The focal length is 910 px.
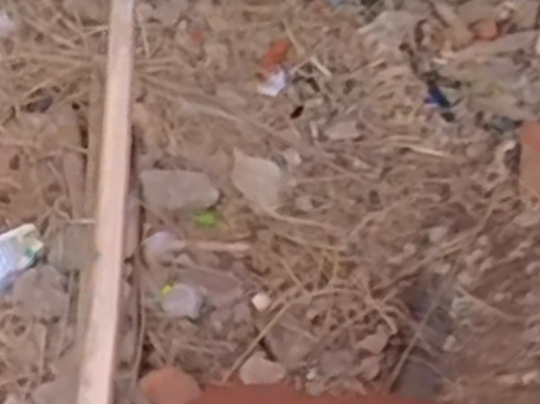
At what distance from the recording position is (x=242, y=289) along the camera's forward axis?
3.547 ft

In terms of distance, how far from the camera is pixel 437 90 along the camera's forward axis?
1363 millimetres

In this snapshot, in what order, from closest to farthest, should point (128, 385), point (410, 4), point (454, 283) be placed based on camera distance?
point (128, 385) → point (454, 283) → point (410, 4)

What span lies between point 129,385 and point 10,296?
222mm

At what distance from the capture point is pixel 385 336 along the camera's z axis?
3.508 feet

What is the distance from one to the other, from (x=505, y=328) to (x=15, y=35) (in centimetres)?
82.9

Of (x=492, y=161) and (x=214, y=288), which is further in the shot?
(x=492, y=161)

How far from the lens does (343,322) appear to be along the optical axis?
1070mm

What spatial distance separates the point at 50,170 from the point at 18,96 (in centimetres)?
17.2

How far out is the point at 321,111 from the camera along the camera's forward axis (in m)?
1.31

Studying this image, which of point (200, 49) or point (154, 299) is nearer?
point (154, 299)

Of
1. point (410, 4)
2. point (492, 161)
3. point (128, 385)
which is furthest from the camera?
point (410, 4)

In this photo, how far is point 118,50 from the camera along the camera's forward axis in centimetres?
63.6

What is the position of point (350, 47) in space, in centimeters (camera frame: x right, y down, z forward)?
(12.2, -23.5, 139.7)

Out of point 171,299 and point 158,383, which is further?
point 171,299

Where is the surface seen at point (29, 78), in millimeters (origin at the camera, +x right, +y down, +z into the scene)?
(-354, -181, 1315)

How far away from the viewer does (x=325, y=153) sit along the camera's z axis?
49.60 inches

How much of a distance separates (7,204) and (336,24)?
588 millimetres

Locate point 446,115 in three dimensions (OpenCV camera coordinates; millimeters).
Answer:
(253, -126, 1345)

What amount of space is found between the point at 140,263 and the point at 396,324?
303 mm

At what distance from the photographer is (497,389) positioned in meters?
1.05

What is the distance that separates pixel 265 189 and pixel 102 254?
2.253 ft

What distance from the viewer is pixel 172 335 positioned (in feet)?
3.49
